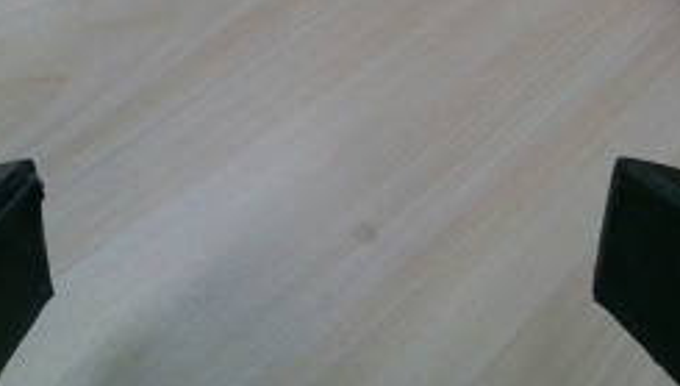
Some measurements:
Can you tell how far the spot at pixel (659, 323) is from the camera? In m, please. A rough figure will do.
About 0.09 m.

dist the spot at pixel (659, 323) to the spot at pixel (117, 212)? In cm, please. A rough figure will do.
My estimate is 12 cm.

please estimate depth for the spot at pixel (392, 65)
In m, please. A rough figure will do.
Approximately 0.19 m.

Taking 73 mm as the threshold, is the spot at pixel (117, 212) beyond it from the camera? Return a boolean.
True

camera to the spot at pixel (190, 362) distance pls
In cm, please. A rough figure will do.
Close to 14 cm.

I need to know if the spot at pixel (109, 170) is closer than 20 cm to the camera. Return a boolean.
True

